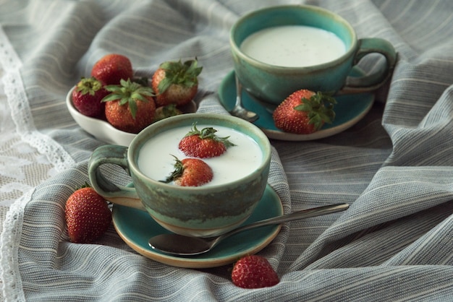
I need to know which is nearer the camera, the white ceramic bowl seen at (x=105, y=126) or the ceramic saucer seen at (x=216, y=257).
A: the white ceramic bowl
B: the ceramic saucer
B

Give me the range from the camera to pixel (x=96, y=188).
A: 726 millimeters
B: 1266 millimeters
A

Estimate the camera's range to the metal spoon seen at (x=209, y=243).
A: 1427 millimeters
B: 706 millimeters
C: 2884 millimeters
B

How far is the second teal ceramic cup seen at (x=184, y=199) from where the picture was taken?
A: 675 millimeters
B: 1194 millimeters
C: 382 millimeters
A

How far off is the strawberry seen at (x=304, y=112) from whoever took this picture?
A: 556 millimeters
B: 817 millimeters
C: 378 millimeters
B

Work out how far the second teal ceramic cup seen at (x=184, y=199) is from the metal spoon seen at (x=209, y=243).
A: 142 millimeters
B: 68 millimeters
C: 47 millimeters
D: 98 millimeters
C

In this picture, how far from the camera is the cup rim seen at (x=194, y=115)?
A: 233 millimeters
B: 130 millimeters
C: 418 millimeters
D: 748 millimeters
D

